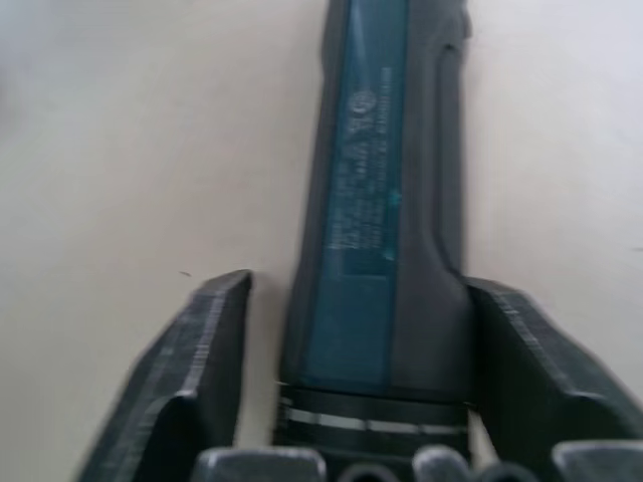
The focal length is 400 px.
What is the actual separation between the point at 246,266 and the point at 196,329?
0.147ft

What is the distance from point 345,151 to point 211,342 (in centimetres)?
4.6

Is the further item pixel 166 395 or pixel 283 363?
pixel 283 363

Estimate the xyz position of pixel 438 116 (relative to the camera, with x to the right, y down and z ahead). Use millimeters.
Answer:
(26, -27, 87)

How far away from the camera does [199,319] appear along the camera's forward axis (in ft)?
0.231

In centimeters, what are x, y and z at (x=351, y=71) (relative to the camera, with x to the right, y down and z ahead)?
(0.6, -3.7, 8.8)

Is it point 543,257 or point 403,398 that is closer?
point 403,398

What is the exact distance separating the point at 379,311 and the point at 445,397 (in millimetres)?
19

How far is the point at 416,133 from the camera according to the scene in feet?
0.270

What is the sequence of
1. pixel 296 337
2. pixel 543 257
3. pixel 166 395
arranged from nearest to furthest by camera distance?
pixel 166 395 < pixel 296 337 < pixel 543 257

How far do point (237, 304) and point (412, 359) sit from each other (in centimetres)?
3.8

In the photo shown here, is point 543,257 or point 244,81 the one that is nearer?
point 543,257

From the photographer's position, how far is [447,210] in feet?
0.267

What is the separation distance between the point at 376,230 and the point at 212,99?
87mm

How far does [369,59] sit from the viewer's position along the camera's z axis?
0.089m

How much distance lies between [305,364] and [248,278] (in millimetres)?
30

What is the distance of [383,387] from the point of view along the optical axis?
0.069m

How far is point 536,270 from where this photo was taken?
0.105 metres

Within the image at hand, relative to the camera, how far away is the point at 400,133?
8.2cm

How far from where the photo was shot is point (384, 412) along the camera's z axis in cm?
6.8

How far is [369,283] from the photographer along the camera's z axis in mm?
75

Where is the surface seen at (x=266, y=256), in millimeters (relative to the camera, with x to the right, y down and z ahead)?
(-16, 5, 112)

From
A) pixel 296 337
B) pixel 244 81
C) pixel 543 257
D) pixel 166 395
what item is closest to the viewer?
pixel 166 395
